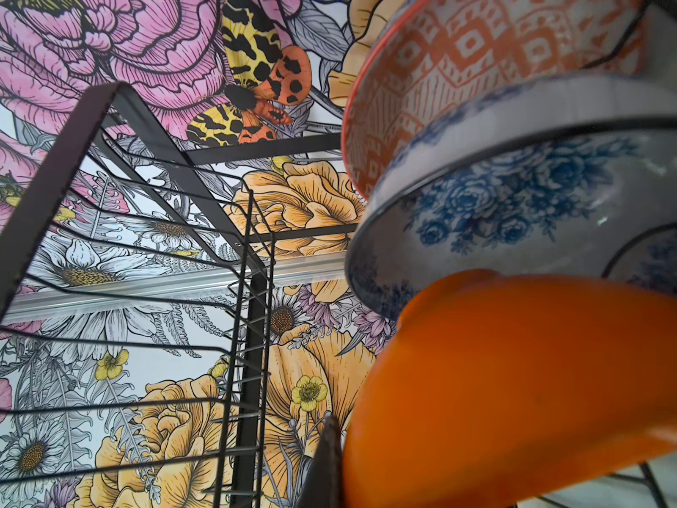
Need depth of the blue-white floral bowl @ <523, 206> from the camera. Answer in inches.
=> 5.0 in
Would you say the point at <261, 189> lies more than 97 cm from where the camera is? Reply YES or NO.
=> NO
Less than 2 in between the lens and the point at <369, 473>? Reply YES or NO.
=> NO
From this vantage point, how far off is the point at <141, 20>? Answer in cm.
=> 22.2 cm
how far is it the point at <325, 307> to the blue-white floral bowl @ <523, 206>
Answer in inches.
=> 19.0 in
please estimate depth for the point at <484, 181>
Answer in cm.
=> 12.3 cm
